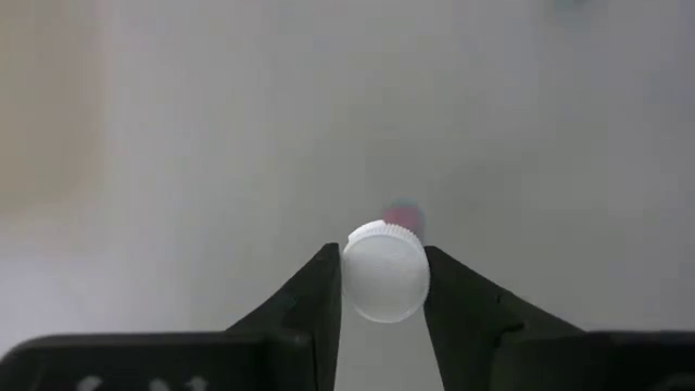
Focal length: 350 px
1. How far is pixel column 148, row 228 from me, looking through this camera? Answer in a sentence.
Pixel column 148, row 228 appears at a camera distance of 21.5 centimetres.
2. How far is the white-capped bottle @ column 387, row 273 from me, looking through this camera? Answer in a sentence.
The white-capped bottle @ column 387, row 273 appears at a camera distance of 9.5 centimetres.
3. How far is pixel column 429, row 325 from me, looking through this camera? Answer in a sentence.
Pixel column 429, row 325 appears at a camera distance of 9.8 centimetres.
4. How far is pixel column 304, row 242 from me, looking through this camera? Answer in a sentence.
Pixel column 304, row 242 appears at a camera distance of 20.3 centimetres.
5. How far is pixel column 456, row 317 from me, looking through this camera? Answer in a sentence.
Pixel column 456, row 317 appears at a camera distance of 7.8 centimetres.
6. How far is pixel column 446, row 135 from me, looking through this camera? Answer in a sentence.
Pixel column 446, row 135 appears at a camera distance of 18.2 centimetres.
